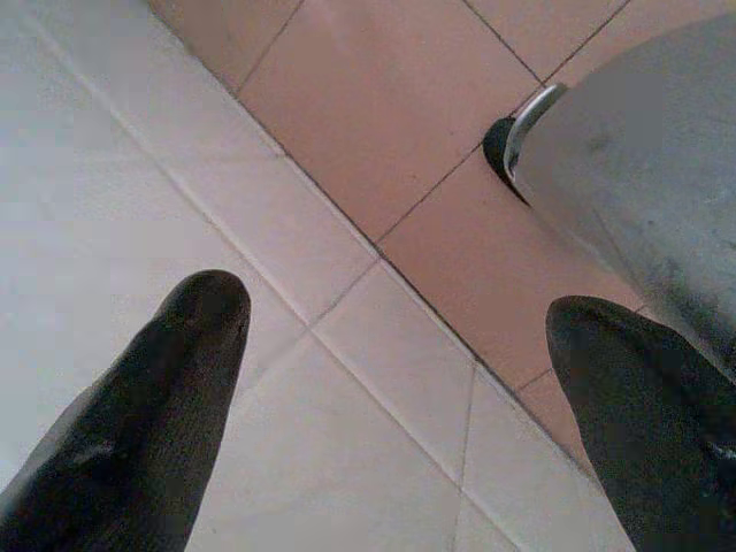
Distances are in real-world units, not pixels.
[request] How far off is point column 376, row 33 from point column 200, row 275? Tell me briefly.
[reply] ~59.9 cm
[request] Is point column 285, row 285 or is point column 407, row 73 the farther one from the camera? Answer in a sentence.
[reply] Point column 407, row 73, it's more distant.
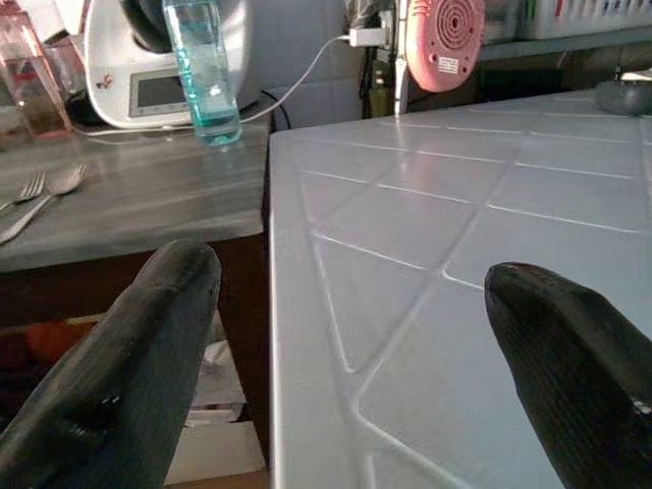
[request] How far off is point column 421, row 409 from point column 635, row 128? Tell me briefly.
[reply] ~46.7 cm
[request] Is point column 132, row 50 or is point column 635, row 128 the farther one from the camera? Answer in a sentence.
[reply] Point column 132, row 50, it's more distant.
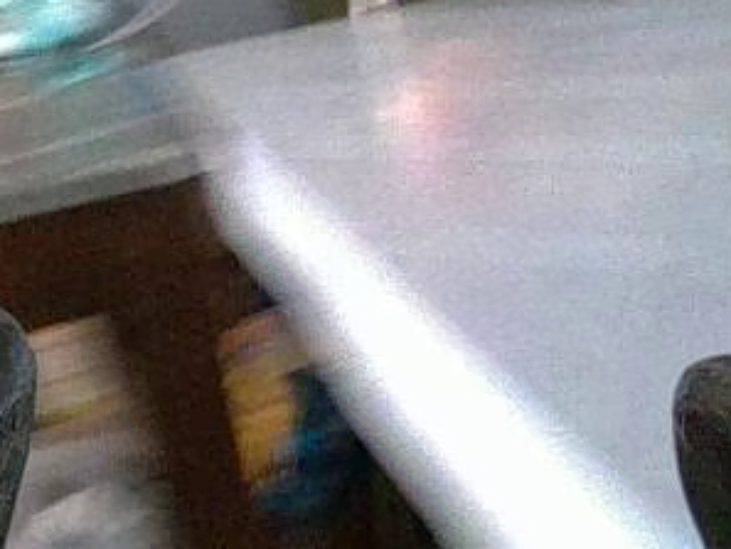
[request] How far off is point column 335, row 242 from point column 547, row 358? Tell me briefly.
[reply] ~13.2 cm
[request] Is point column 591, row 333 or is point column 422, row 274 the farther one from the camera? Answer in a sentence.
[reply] Point column 422, row 274, it's more distant.
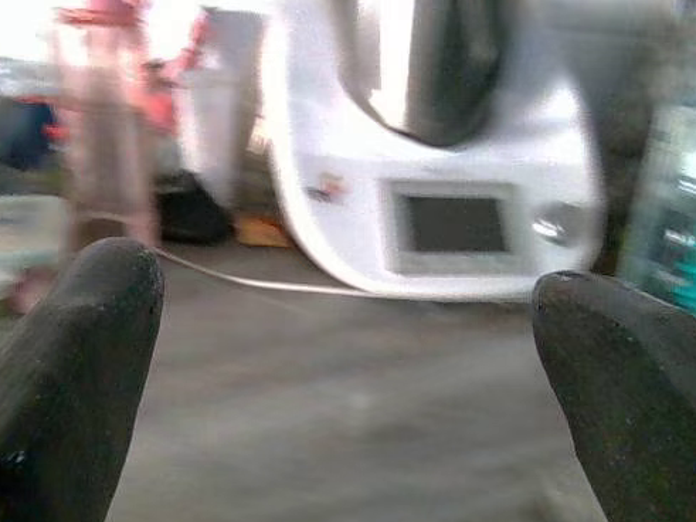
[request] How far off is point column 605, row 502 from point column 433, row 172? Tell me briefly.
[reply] ~42.9 cm
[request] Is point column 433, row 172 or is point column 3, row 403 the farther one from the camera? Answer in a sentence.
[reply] Point column 433, row 172, it's more distant.
